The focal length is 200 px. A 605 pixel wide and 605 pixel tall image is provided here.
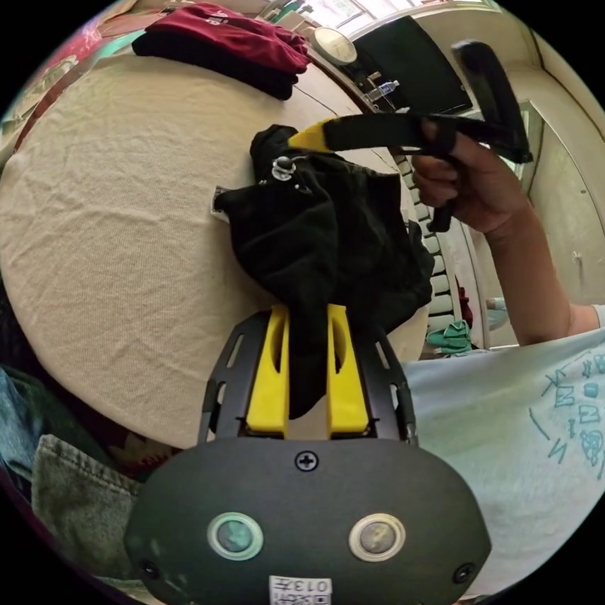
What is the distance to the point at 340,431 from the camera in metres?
0.06

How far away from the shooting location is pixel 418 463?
4.0 centimetres

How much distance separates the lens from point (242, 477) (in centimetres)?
4.0

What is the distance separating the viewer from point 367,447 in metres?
0.05

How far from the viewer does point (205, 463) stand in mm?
42

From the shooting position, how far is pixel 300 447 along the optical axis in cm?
4.7

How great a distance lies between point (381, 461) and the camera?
4.2 cm

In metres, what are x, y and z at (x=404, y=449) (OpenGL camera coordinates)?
(0.030, -0.044, -0.044)

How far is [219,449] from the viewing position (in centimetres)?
4.6

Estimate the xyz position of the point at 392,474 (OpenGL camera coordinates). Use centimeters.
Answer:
(2.5, -4.8, -3.9)

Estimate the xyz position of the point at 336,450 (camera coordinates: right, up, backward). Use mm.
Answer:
(9, -42, -46)

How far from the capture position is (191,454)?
44 mm
